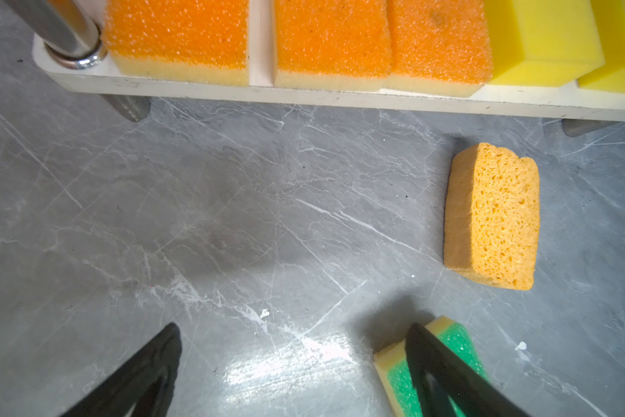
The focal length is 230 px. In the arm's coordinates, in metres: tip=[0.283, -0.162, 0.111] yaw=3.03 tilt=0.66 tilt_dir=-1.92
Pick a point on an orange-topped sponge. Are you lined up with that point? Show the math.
Orange-topped sponge: pixel (169, 39)
Where the gripper would land, going straight down: (270, 293)
Error right in the picture ≈ -0.060 m
Error up in the picture ≈ 0.131 m
Picture right, in the arm's axes = (cos(yaw), sin(yaw)) = (cos(3.03), sin(3.03)) = (-0.994, 0.111)
Picture up, in the arm's axes = (-sin(yaw), cos(yaw)) = (-0.111, -0.994)
Move = error right · picture right + error up · picture up = -0.060 · (-0.994, 0.111) + 0.131 · (-0.111, -0.994) = (0.045, -0.137) m
Goal = tip + move = (0.283, -0.162) + (0.045, -0.137) = (0.328, -0.299) m
Distance to move = √(0.045² + (-0.137)²) = 0.144 m
Lined up (within 0.02 m)? 0.144 ≥ 0.02, so no
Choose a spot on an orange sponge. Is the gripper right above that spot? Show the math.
Orange sponge: pixel (440, 41)
Where the gripper would land, going straight down: (270, 293)
Error right in the picture ≈ 0.097 m
Error up in the picture ≈ 0.153 m
Picture right, in the arm's axes = (cos(yaw), sin(yaw)) = (cos(3.03), sin(3.03)) = (-0.994, 0.111)
Picture up, in the arm's axes = (-sin(yaw), cos(yaw)) = (-0.111, -0.994)
Move = error right · picture right + error up · picture up = 0.097 · (-0.994, 0.111) + 0.153 · (-0.111, -0.994) = (-0.113, -0.141) m
Goal = tip + move = (0.283, -0.162) + (-0.113, -0.141) = (0.170, -0.303) m
Distance to move = √((-0.113)² + (-0.141)²) = 0.181 m
Lined up (within 0.02 m)? 0.181 ≥ 0.02, so no
